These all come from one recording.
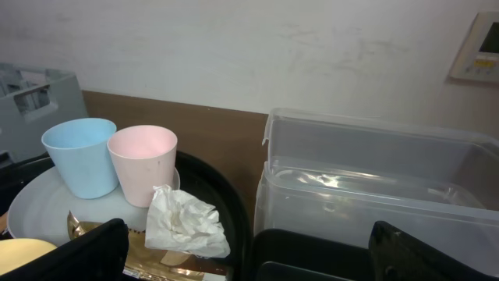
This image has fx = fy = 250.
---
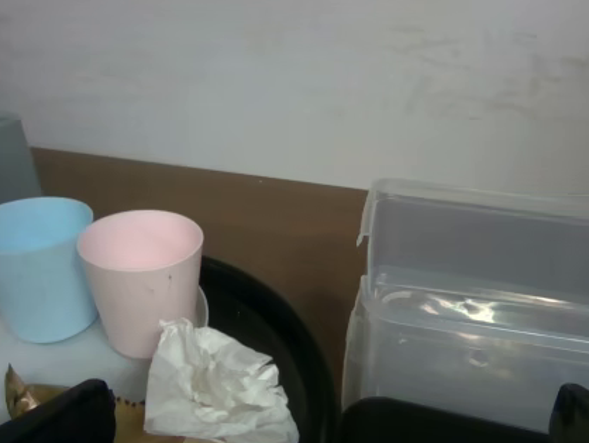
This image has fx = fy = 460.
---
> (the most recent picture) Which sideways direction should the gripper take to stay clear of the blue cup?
right
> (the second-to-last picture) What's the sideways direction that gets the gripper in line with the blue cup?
left
